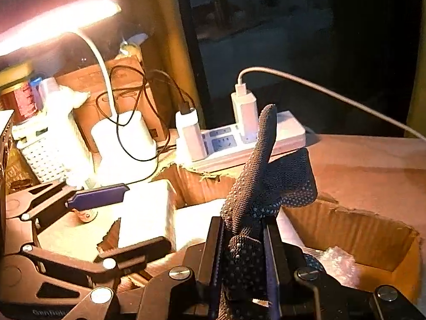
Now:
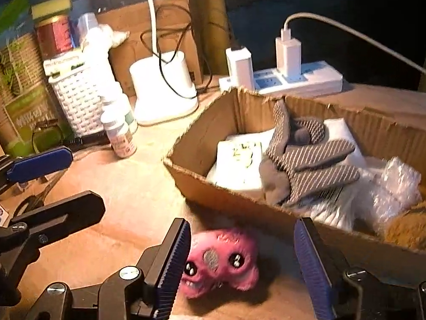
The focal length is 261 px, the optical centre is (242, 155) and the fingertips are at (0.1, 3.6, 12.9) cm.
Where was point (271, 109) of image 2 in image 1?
[210, 186]
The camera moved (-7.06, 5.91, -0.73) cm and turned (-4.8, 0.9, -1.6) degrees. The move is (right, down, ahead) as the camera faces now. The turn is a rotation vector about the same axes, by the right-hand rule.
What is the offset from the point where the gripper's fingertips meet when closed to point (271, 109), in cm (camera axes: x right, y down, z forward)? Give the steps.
Match in image 1: (210, 186)
Lens distortion: small
Corrected for the turn = (210, 186) rotated by (4.8, -0.9, 1.6) degrees = (205, 163)
Shift in x = 205 - 271 = -66 px
Pixels from centre = 205 - 242 = -37 px
Depth = (focal length × move right - pixels from centre × move ahead) / shift = (261 × (-7.06) - (-37) × (-0.73)) / (-66) = (-1842.66 - 27.01) / (-66) = -1869.67 / (-66) = 28.3 cm
Right of the camera ≈ 3.3 cm
Down from the camera ≈ -5.1 cm
From the fingertips = (right, down, depth) - fingertips = (3.3, -5.1, 28.3) - (0.1, 3.6, 12.9) = (3.2, -8.7, 15.4) cm
Would closing now pinch that exact spot? no
